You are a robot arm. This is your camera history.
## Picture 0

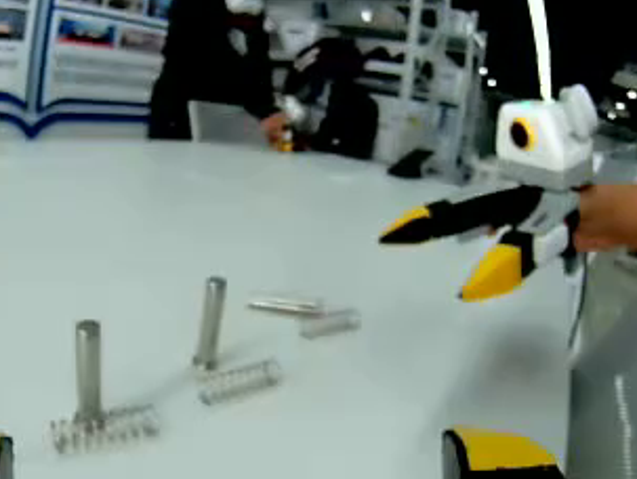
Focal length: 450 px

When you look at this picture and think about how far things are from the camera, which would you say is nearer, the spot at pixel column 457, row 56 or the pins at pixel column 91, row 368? The pins at pixel column 91, row 368.
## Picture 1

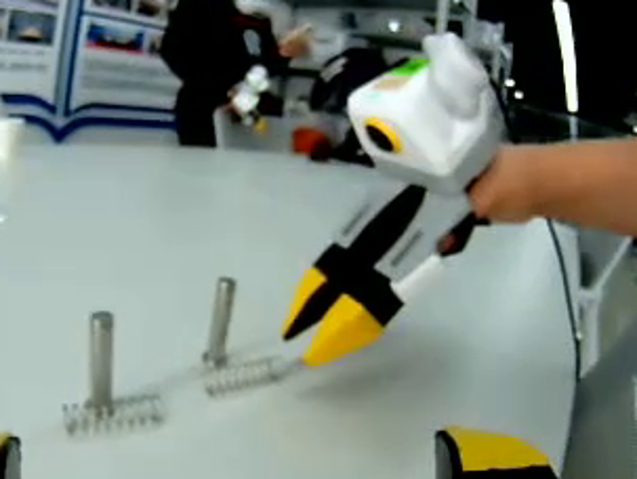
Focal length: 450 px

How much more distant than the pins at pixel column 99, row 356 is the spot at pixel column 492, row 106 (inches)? 2.1 inches.
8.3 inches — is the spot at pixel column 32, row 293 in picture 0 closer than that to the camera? No.
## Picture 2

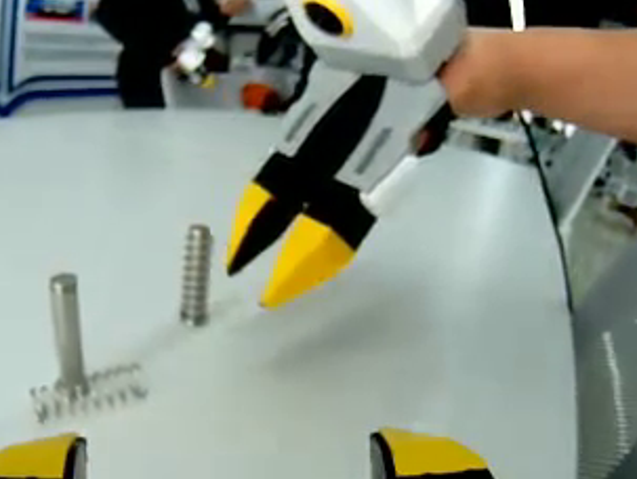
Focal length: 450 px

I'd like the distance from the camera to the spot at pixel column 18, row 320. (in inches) 8.1 inches.
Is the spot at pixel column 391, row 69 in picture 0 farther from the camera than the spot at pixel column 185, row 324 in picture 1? Yes.
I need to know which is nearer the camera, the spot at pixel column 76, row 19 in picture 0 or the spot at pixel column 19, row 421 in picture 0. The spot at pixel column 19, row 421 in picture 0.
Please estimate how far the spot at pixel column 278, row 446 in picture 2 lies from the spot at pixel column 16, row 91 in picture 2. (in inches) 94.5 inches.
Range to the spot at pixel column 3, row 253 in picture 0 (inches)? 13.1 inches.
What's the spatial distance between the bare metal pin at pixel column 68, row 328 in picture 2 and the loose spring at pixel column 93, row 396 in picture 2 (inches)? 1.5 inches.
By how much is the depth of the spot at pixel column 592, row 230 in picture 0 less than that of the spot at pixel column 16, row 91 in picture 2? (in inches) 59.1 inches.
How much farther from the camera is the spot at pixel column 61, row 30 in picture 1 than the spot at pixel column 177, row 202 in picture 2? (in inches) 54.0 inches.
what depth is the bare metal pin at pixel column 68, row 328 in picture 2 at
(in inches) 6.2 inches.
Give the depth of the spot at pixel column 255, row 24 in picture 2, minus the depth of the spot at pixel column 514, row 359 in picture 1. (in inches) 88.9 inches.
